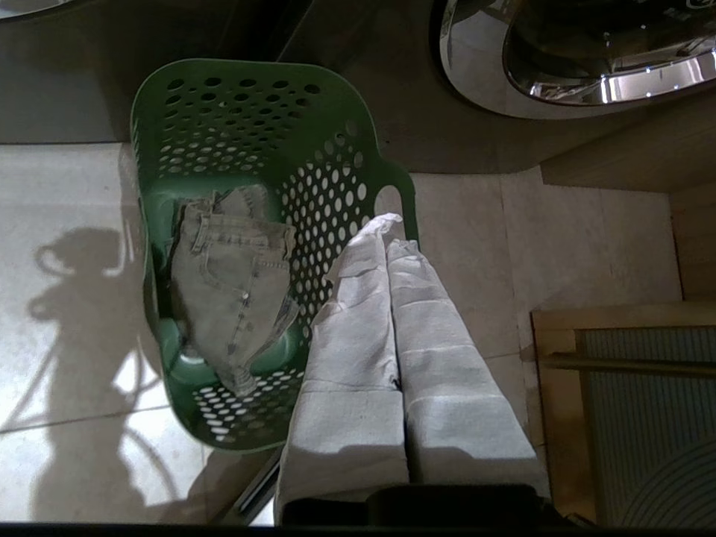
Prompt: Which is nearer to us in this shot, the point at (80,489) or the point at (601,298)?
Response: the point at (80,489)

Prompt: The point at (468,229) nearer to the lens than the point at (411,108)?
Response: no

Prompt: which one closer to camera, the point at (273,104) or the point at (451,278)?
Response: the point at (273,104)

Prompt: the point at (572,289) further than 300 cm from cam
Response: no

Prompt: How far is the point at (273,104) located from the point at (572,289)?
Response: 86.9 cm

